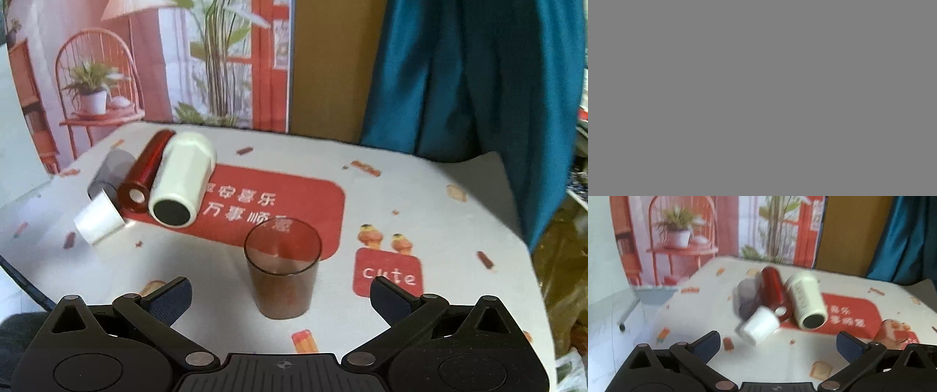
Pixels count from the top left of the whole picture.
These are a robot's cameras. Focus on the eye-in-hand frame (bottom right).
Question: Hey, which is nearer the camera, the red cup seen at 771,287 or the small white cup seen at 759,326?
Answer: The small white cup, I think.

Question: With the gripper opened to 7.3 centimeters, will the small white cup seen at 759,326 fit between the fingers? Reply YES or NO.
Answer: YES

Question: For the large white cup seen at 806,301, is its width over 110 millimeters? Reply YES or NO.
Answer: NO

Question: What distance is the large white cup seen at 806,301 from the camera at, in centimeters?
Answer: That's 40.3 centimeters.

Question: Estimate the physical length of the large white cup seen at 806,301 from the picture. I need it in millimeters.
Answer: I'd put the large white cup seen at 806,301 at 153 millimeters.

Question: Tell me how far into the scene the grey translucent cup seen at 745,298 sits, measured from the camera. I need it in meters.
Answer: 0.414 meters.

